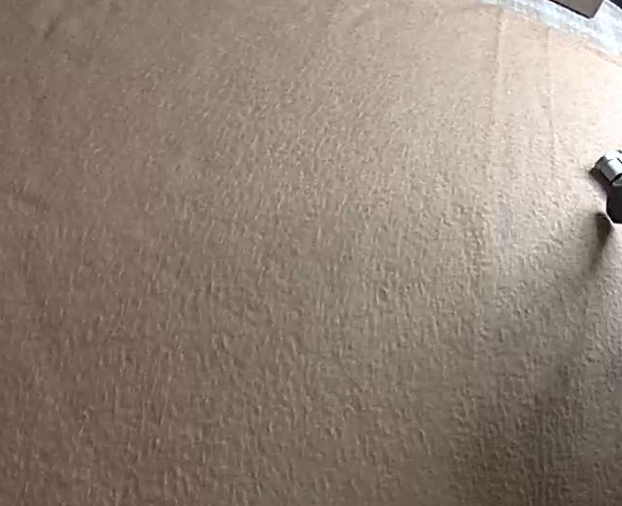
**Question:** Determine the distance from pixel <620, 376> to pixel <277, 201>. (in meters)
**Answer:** Around 0.157 m.

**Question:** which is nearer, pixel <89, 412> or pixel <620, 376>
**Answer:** Pixel <89, 412>.

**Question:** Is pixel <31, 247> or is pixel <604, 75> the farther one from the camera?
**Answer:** Pixel <604, 75>.

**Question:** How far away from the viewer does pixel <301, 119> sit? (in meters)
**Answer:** Around 0.262 m.

